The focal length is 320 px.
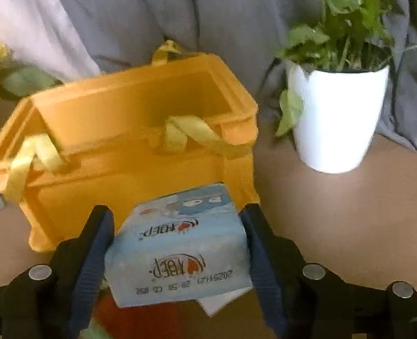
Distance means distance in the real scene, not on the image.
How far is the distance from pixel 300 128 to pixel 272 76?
5.44 inches

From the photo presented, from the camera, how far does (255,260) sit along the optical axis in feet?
0.32

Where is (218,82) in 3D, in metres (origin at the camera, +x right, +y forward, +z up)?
(0.013, 0.373, 0.105)

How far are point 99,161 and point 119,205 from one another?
0.07 metres

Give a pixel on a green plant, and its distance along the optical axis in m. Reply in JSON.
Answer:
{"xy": [348, 18], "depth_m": 0.284}

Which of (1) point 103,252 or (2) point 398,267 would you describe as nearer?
(1) point 103,252

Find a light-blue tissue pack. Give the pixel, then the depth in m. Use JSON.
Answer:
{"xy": [179, 259], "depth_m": 0.097}

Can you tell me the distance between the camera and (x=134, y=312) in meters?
0.23

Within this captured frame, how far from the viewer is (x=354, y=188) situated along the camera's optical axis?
0.39 m

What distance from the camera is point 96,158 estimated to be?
28.0 centimetres

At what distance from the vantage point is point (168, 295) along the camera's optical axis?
0.10 meters

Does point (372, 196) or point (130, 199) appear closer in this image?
point (130, 199)

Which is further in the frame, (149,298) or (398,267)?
(398,267)

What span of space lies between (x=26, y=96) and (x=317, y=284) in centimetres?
44.4

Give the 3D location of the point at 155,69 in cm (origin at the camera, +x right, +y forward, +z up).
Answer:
(-7.3, 41.5, 13.6)

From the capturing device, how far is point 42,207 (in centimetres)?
31.1

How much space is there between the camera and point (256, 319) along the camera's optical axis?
0.893 feet

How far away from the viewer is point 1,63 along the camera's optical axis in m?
0.38

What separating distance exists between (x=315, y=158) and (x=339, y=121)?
72 mm
